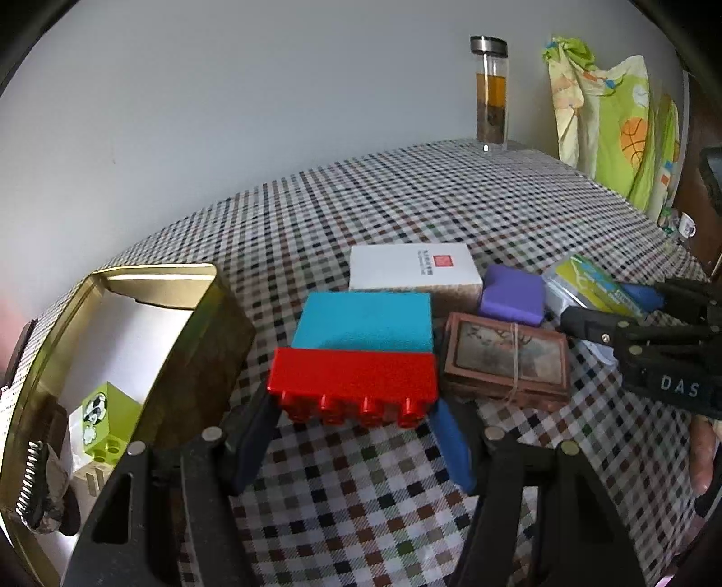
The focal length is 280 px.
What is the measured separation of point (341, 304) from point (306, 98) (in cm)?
32.6

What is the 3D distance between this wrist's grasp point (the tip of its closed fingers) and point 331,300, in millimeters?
39

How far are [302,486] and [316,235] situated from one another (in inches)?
7.45

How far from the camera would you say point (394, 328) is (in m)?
0.118

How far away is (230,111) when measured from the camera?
0.868 ft

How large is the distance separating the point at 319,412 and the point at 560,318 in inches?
5.57

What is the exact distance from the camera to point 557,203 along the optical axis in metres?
0.235

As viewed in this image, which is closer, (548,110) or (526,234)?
(526,234)

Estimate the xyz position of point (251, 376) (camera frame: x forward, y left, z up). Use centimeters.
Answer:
(14.3, 5.7, -3.8)

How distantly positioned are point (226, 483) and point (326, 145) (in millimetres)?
402

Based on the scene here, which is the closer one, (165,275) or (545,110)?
(165,275)

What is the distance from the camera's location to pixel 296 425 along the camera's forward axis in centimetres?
12.1

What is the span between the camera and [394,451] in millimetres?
108

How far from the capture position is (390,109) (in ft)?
1.100

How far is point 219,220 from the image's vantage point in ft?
0.954

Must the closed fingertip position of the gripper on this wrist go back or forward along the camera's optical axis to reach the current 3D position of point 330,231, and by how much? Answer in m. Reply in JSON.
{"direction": "forward", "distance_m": 0.100}

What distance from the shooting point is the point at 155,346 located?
6.28 inches

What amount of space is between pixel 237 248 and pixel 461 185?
0.246 m

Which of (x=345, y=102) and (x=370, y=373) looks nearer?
(x=370, y=373)

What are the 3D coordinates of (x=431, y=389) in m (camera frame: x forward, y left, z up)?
(0.090, -0.027, -0.029)

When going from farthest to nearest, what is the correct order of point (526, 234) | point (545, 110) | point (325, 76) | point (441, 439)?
1. point (545, 110)
2. point (325, 76)
3. point (526, 234)
4. point (441, 439)

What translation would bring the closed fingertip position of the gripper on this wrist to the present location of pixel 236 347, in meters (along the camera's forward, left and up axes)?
(0.011, 0.065, 0.013)

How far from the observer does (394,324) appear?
119mm

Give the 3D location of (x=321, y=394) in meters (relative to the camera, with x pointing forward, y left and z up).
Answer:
(0.091, 0.011, -0.030)

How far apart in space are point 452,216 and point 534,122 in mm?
489

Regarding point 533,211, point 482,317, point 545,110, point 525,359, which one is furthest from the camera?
point 545,110

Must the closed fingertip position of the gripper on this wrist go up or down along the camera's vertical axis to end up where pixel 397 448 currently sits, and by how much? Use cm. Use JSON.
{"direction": "down", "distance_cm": 2.7}
